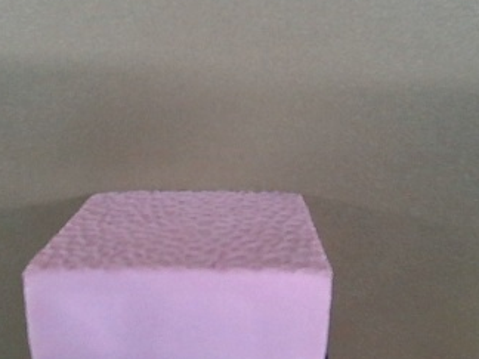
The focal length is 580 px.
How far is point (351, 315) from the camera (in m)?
0.174
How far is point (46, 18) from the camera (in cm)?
15.3
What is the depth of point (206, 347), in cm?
10.9
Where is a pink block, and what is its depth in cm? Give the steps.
Position in the image: (178, 305)
Endpoints: (30, 344), (325, 344)
Apparent size = 325 - 30 = 295 px
Actual size ≈ 5.7 cm
Depth = focal length · actual size / apparent size = 580 · 5.7 / 295 = 11.2 cm
